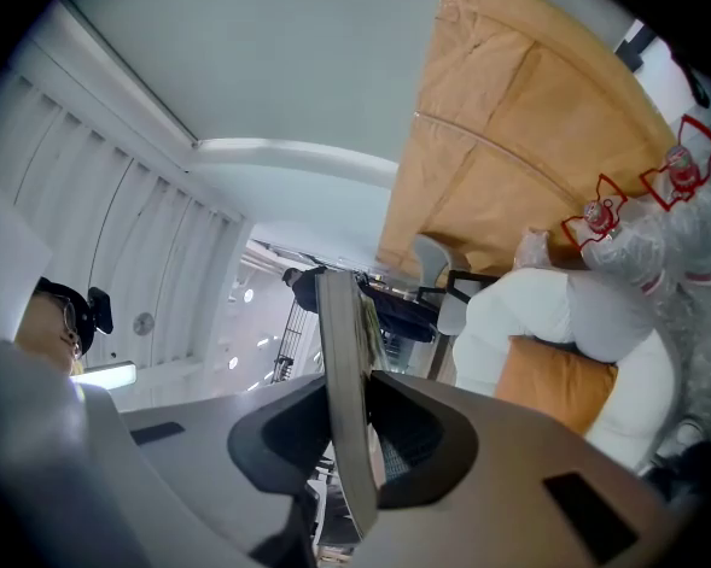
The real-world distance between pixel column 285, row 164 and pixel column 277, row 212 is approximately 0.843 meters.
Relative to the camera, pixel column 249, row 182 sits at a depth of 1.155 meters.
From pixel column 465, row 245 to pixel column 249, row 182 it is 1.587 meters.
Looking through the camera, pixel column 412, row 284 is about 2.123 meters away.
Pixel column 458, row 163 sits 0.521 meters from the camera.
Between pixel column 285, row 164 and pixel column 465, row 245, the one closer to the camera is pixel column 285, row 164.
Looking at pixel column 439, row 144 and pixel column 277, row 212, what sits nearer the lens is pixel column 439, row 144.
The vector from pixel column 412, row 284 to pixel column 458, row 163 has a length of 1.688 meters.
